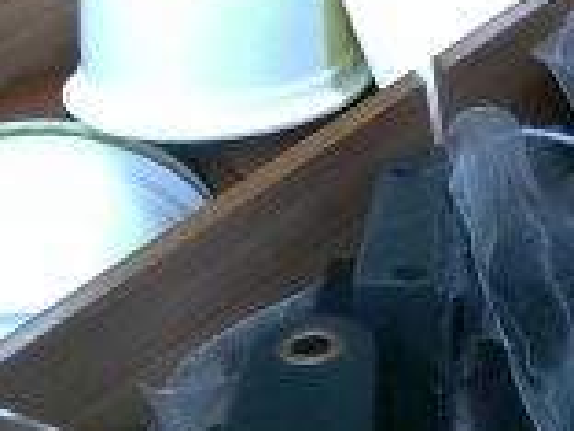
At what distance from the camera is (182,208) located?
13.9cm

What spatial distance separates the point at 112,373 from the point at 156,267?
1.8 centimetres

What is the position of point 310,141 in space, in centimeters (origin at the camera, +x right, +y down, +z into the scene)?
(0.3, -1.0, 10.6)

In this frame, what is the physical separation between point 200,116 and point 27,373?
0.141 ft

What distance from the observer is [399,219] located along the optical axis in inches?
3.21

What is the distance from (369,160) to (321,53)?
0.032 m

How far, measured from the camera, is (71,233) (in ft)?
0.421

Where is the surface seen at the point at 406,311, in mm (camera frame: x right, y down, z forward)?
(11, 9, 72)

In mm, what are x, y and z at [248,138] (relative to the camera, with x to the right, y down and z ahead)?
(-6, -13, 139)

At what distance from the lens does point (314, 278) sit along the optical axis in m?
0.101

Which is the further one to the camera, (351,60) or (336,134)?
(351,60)

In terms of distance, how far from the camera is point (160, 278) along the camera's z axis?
0.107 metres

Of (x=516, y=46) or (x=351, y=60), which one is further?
(x=351, y=60)

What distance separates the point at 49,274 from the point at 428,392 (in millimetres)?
69

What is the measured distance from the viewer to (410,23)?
122 mm

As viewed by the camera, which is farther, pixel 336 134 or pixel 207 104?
pixel 207 104

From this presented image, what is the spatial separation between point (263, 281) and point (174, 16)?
0.139 ft

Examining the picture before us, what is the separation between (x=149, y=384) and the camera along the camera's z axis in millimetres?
114

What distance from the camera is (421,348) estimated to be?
72mm

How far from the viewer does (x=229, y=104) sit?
127 millimetres
